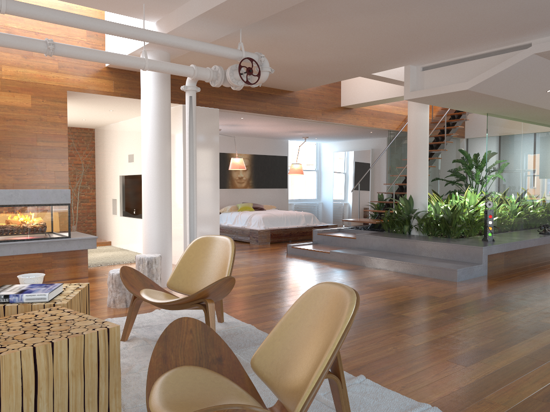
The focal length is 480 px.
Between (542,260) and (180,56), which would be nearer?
(180,56)

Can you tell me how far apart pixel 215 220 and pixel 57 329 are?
498 cm

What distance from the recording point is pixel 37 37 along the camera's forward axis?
543cm

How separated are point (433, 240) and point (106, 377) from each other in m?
5.50

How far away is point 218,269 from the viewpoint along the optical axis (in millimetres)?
3690

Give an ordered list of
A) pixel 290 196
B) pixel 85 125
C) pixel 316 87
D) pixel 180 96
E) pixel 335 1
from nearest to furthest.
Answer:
pixel 335 1
pixel 180 96
pixel 316 87
pixel 85 125
pixel 290 196

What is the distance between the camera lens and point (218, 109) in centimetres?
699

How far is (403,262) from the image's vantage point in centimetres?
622

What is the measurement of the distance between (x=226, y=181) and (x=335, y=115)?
3760mm

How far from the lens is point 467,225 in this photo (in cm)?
724

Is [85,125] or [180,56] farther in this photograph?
[85,125]

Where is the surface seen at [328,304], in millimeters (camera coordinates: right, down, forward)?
(216, 399, 1927)

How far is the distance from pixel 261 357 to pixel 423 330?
2.11 metres

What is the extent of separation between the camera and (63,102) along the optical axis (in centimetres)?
563

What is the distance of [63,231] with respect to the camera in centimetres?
568

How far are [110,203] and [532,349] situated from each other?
7.41m

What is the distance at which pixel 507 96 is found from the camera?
609 cm

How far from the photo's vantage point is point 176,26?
4.47 m

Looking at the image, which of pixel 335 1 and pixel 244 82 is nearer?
pixel 335 1

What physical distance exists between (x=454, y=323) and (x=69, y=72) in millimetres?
5000

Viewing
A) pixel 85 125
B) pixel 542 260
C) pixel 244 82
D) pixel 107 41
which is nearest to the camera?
pixel 244 82

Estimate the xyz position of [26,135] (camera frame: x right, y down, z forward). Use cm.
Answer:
(-282, -79, 539)

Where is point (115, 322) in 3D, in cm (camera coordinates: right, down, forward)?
(-132, 96, 394)
